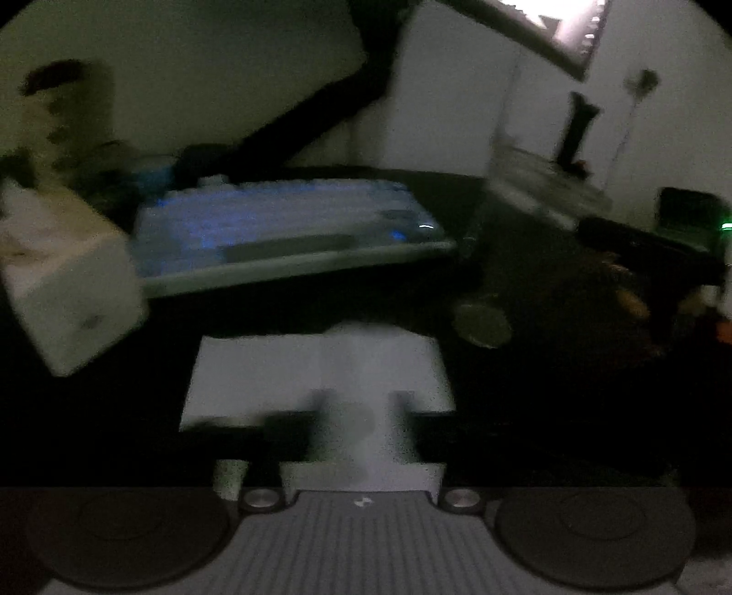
The extra depth of the spot at pixel (464,164) over the spot at pixel (268,49) is 11.5 inches.
The photo places the spot at pixel (495,256) at a depth of 8.7 inches.
The spot at pixel (598,75) has a depth from the camera of 21.6 inches.
Relative to the camera, the spot at pixel (201,129) sits at a depth of 15.3 inches.
The direct distance between the spot at pixel (464,164) and the spot at pixel (495,256) works out to 20.0 inches.
The spot at pixel (303,232) appears at a camera distance of 12.0 inches.
